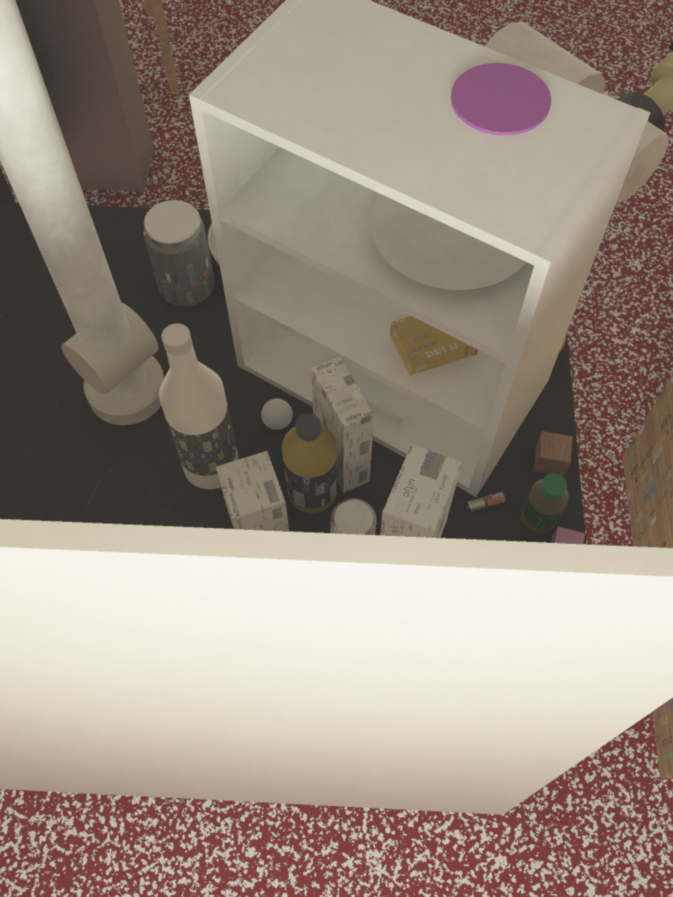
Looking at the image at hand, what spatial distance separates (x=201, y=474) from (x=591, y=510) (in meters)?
1.177

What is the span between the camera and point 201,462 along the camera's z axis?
113.4 centimetres

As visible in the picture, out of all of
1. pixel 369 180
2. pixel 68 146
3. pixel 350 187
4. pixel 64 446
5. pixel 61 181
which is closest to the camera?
pixel 369 180

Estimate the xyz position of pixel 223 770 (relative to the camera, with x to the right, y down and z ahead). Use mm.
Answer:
(-178, 508, 1415)

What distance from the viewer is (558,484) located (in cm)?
109.6

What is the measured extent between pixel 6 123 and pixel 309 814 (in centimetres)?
140.2

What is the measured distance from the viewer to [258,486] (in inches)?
42.41

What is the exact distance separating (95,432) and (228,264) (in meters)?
0.326

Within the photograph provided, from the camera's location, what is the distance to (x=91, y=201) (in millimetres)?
2506

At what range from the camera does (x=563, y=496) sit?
110.5 centimetres

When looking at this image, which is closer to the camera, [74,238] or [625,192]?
[74,238]

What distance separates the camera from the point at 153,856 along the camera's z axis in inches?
67.57

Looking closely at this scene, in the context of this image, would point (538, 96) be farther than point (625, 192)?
No

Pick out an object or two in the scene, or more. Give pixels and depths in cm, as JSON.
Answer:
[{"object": "bottle", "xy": [195, 411], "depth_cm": 103.2}, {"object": "jar", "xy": [179, 252], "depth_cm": 123.5}]

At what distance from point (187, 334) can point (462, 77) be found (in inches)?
14.93

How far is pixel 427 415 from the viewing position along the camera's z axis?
4.069 ft

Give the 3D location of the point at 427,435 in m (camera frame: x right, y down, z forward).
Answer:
(0.124, -0.017, 1.225)

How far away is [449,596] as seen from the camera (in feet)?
2.080
